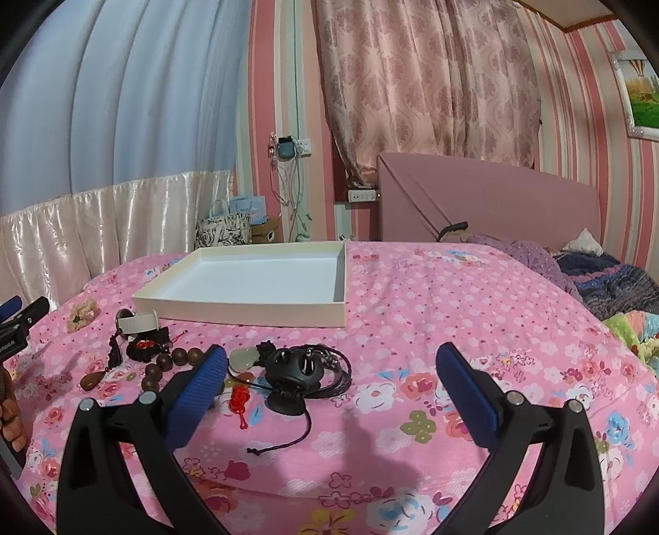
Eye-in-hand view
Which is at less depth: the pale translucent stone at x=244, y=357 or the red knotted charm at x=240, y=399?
red knotted charm
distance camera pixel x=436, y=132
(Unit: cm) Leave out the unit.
115.4
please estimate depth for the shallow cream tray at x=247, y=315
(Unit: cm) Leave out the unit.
28.9
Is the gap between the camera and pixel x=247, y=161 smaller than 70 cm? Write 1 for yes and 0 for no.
0
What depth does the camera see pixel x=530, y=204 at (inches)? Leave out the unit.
45.8
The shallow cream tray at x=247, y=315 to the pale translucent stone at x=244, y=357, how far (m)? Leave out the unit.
0.065
